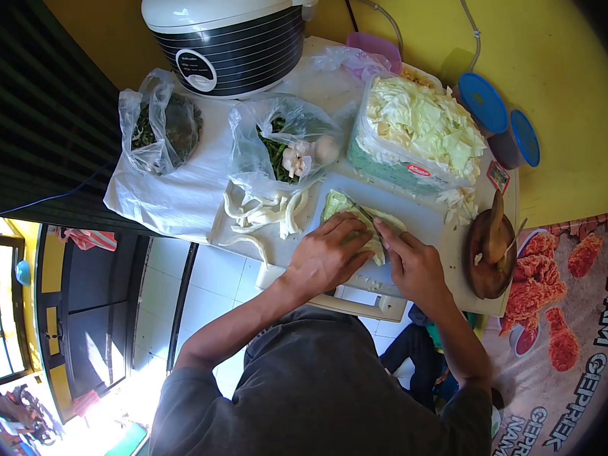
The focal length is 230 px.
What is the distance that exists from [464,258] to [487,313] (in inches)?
6.84

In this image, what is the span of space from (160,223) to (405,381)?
5.898ft

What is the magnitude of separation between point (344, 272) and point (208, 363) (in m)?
0.25

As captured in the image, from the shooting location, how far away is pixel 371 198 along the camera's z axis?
14.55 inches

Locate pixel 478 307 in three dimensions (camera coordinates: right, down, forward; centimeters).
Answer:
(39.3, 17.8, 39.2)

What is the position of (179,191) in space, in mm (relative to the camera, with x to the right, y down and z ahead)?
(-208, -61, 348)

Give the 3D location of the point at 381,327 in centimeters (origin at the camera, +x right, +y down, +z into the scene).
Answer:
(51.7, 65.0, 137.7)

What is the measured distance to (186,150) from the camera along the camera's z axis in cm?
33.3

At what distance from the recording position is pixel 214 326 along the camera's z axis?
33.0cm

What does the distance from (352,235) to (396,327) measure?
1345mm

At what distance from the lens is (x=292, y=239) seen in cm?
36.4

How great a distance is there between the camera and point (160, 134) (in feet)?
0.83

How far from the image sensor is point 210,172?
1.166 ft

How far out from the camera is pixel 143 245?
3.696ft

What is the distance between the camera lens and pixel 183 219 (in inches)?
13.51

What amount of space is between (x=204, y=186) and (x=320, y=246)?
209mm

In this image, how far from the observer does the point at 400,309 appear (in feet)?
1.30

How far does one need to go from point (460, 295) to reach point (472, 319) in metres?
1.25
